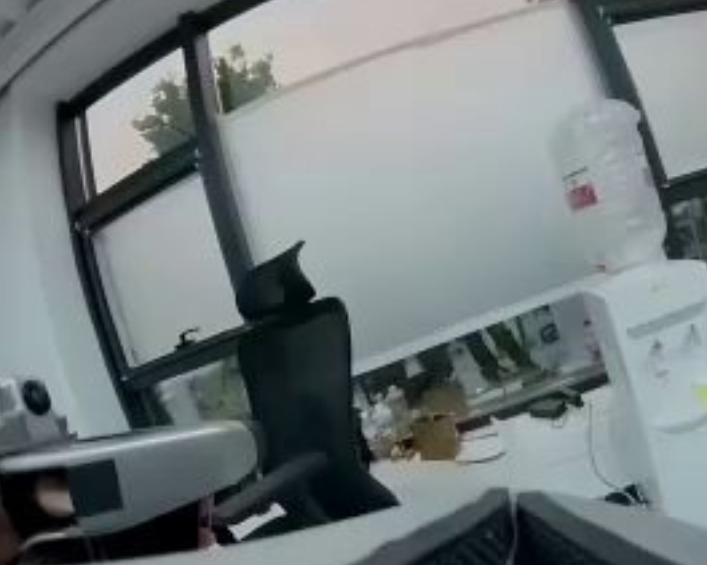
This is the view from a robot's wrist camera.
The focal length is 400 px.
1. The spot at x=311, y=392: less than 18 in from camera?
1) Yes
2) No
2
2. Determine whether the spot at x=697, y=153 is located at a distance greater than 20 in from the camera.
1) Yes
2) No
1
3. Which would the camera see as farther away: the spot at x=649, y=218 or the spot at x=306, y=239?
1) the spot at x=649, y=218
2) the spot at x=306, y=239
2
